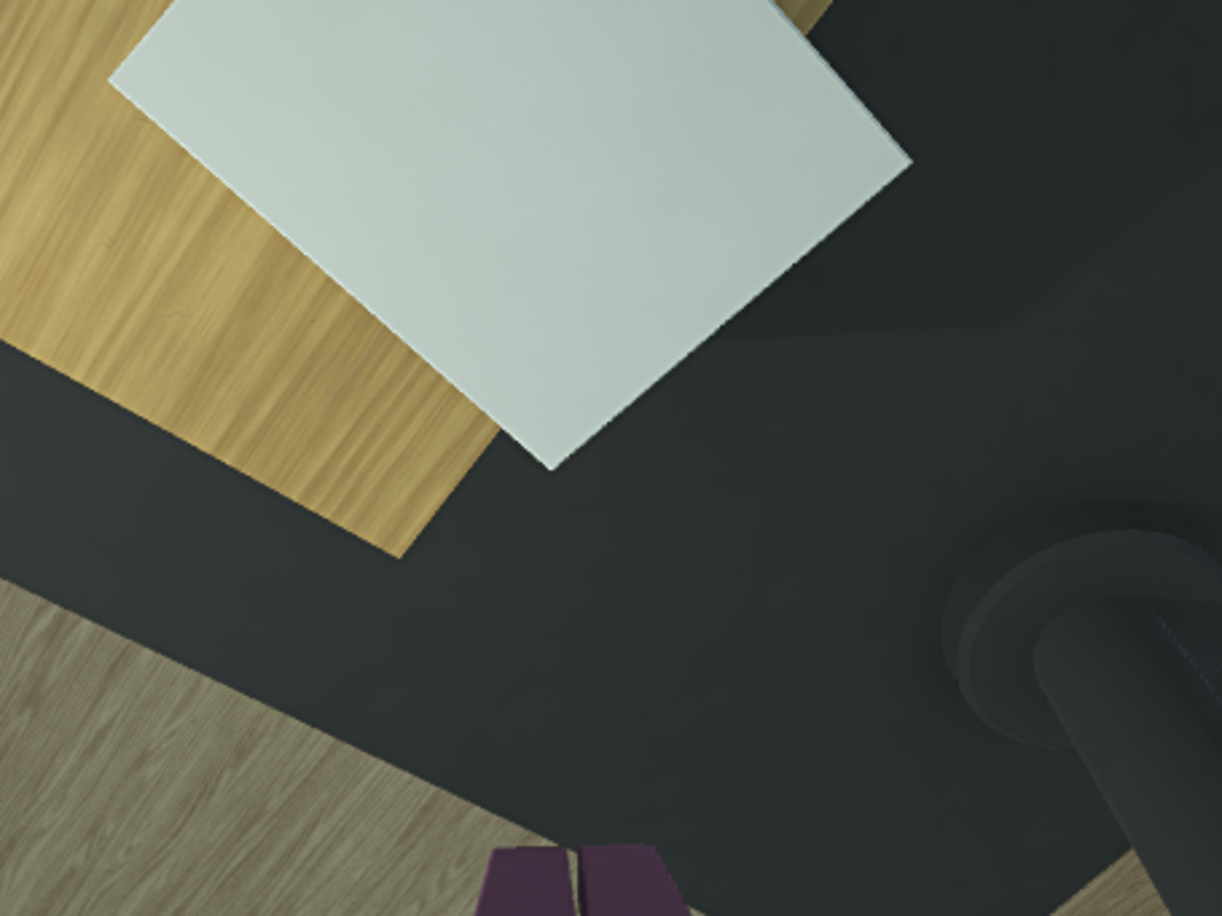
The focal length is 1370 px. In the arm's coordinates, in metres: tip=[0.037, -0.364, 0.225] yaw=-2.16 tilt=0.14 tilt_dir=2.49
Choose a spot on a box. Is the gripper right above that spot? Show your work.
Box: at (525, 173)
Spot straight below the gripper: (505, 156)
Error right in the picture: about 0.004 m
Error up in the picture: about -0.004 m
Picture right, in the arm's axes = (cos(yaw), sin(yaw)) = (cos(-2.16), sin(-2.16)) = (-0.556, -0.831)
Picture up, in the arm's axes = (-sin(yaw), cos(yaw)) = (0.831, -0.556)
Move = error right * picture right + error up * picture up = 0.004 * (-0.556, -0.831) + (-0.004) * (0.831, -0.556) = (-0.006, -0.001) m
New position = tip + move = (0.037, -0.364) + (-0.006, -0.001) = (0.031, -0.365) m
Length of the move = sqrt((-0.006)^2 + (-0.001)^2) = 0.006 m
Lined up (within 0.02 m)? 0.006 < 0.02, so yes
